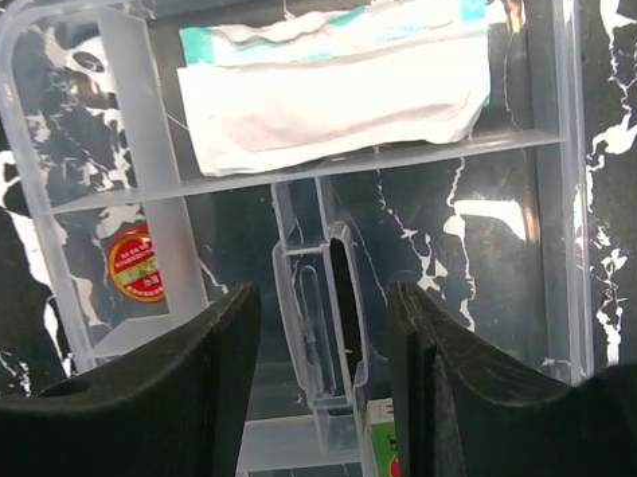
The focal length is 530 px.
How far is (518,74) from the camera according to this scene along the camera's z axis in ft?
0.505

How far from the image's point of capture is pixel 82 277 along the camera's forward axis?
0.189m

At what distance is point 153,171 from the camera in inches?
6.37

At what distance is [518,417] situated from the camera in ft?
0.144

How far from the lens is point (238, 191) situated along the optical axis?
174 millimetres

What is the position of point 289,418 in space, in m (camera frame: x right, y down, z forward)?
(-0.010, 0.066, 0.194)

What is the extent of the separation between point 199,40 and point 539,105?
0.103m

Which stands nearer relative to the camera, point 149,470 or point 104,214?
point 149,470

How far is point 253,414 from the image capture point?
0.195 m

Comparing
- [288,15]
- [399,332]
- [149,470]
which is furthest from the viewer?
[288,15]

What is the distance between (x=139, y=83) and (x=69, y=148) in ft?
0.112

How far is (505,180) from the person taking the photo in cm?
16.3

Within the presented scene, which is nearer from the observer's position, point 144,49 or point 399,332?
point 399,332

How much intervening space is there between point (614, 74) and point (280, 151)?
4.02 inches

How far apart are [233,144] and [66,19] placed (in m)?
0.063

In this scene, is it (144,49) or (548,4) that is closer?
(548,4)

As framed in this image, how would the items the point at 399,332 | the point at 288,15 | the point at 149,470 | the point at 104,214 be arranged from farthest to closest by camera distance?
the point at 104,214 > the point at 288,15 > the point at 399,332 > the point at 149,470

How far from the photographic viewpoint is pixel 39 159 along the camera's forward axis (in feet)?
0.585

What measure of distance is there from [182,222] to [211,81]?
4.7 centimetres

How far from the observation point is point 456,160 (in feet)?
0.535

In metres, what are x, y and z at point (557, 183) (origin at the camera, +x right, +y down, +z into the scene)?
(0.075, -0.017, 0.161)

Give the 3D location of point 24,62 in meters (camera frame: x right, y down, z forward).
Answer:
(-0.087, -0.052, 0.161)
